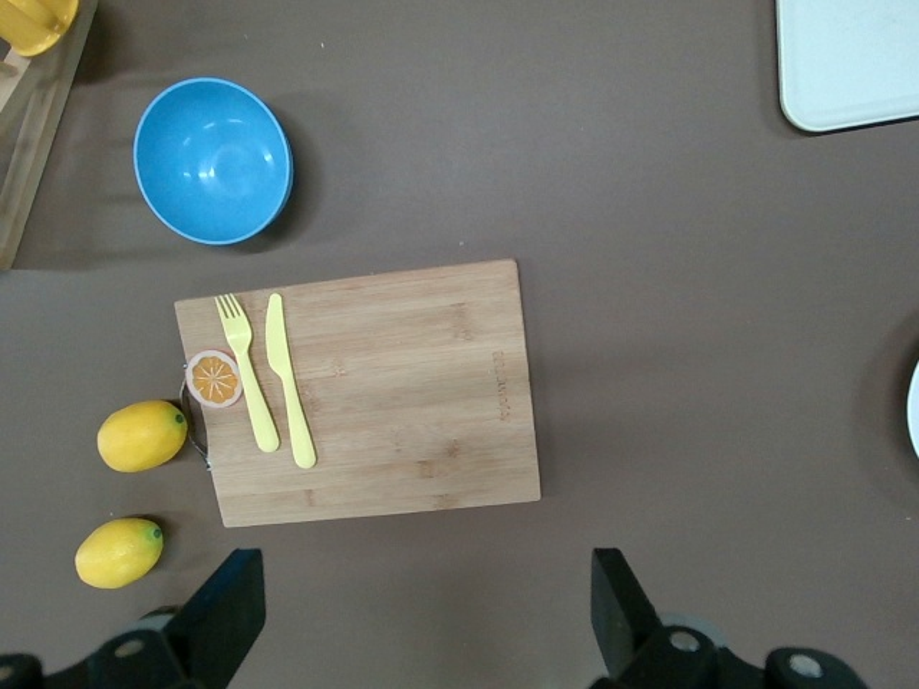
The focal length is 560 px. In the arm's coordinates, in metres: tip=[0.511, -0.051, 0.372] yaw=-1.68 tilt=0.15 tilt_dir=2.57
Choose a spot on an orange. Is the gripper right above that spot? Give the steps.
Orange: at (211, 373)
Going straight down, the gripper lands at: (478, 330)
Error right in the image ≈ -0.260 m
Error up in the image ≈ -0.039 m
Image right, in the arm's axes = (cos(yaw), sin(yaw)) = (cos(-1.68), sin(-1.68)) = (-0.109, -0.994)
Image up, in the arm's axes = (-sin(yaw), cos(yaw)) = (0.994, -0.109)
Move = error right × image right + error up × image up = -0.260 × (-0.109, -0.994) + (-0.039) × (0.994, -0.109) = (-0.010, 0.263) m
New position = tip + move = (0.511, -0.051) + (-0.010, 0.263) = (0.501, 0.212) m
Distance to move = √((-0.010)² + 0.263²) = 0.263 m
Lined up (within 0.02 m)? 0.263 ≥ 0.02, so no
